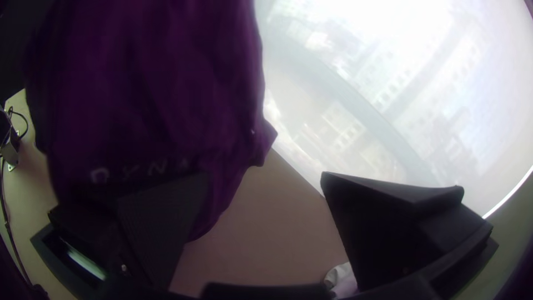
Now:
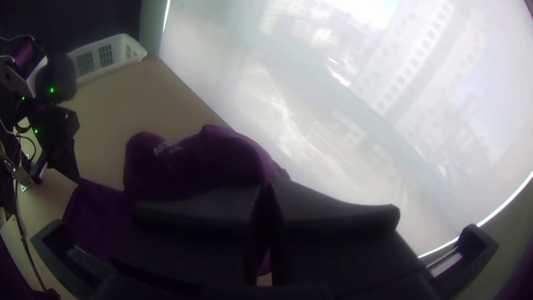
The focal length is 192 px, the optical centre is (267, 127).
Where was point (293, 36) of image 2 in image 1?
[288, 38]
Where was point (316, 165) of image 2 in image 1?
[302, 168]
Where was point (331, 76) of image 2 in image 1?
[324, 79]
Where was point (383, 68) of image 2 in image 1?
[376, 73]
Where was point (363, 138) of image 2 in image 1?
[352, 141]
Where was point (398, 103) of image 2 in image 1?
[388, 108]
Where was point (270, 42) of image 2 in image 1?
[264, 42]
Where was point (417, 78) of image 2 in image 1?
[407, 85]
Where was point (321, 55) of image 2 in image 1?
[315, 58]
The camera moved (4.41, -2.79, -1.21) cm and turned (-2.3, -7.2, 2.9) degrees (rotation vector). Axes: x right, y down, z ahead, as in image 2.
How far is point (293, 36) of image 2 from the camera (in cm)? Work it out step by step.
Same point in image 1: (288, 38)
Lens distortion: too large to triangulate
Depth ~ 58.6 cm
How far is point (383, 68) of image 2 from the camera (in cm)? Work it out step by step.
Same point in image 1: (376, 73)
Lens distortion: too large to triangulate
Depth ~ 45.0 cm
